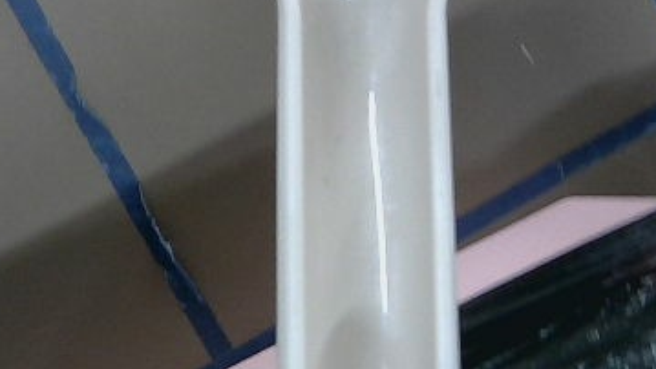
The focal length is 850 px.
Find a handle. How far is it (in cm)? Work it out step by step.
Location: (368, 327)
Edges: (279, 262), (453, 260)
Apparent span = √((453 - 279)² + (262 - 260)²) = 174 px
Real span ≈ 2.9 cm
Distance from the camera = focal length · real span / apparent span = 850 · 2.9 / 174 = 14.2 cm
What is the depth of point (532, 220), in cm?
35.9
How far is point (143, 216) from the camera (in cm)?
35.9
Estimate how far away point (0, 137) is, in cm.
35.0
